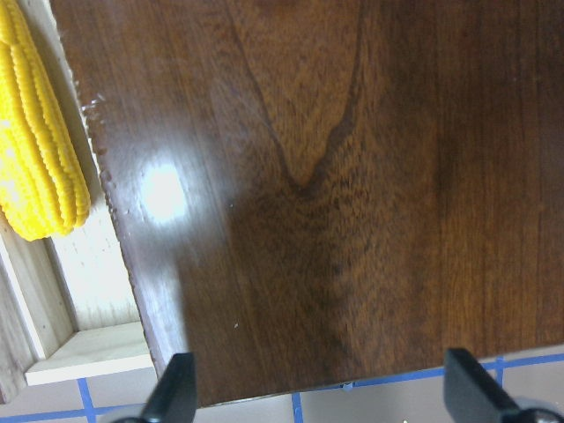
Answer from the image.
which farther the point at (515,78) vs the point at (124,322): point at (124,322)
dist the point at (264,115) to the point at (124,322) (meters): 0.346
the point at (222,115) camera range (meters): 0.198
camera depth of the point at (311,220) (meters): 0.212
